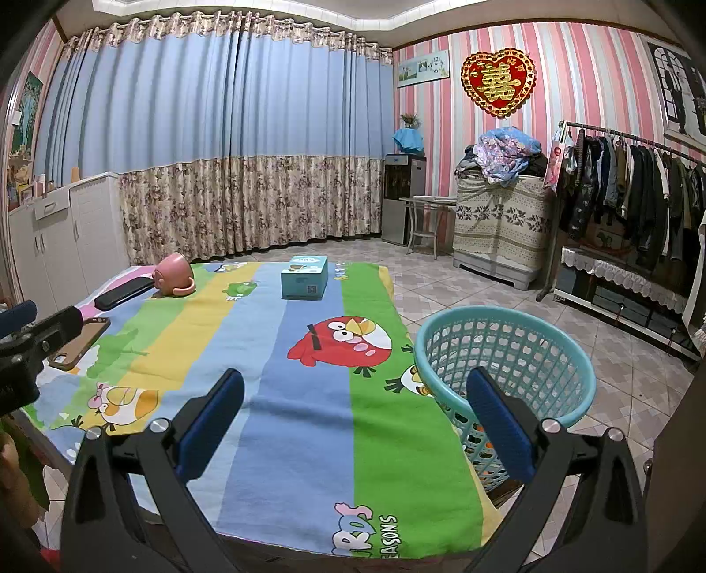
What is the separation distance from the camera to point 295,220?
8.916ft

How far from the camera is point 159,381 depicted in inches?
9.41

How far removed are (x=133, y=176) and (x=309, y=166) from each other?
174.1 centimetres

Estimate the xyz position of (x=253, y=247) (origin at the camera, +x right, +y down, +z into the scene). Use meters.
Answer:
(-0.994, -0.415, 2.546)

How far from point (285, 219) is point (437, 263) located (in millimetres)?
1557

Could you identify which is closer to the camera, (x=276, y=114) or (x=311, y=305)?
(x=311, y=305)

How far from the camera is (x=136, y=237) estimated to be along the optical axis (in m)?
1.738

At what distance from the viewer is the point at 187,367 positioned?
270 millimetres

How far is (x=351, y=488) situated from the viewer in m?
0.155

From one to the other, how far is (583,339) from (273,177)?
2.825 metres

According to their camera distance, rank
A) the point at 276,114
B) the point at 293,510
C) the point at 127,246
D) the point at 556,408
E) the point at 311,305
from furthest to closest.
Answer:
the point at 276,114 → the point at 127,246 → the point at 311,305 → the point at 556,408 → the point at 293,510

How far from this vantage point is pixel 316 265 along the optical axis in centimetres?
48.9

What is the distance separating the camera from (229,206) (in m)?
2.223

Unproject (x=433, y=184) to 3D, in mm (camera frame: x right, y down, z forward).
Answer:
(887, -1157, 2764)

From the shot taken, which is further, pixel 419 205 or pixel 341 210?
pixel 341 210

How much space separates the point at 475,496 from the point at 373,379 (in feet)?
0.528

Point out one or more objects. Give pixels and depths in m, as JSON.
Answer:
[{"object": "teal lattice basket", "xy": [507, 352], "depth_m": 0.392}]

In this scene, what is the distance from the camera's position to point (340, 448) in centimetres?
18.9
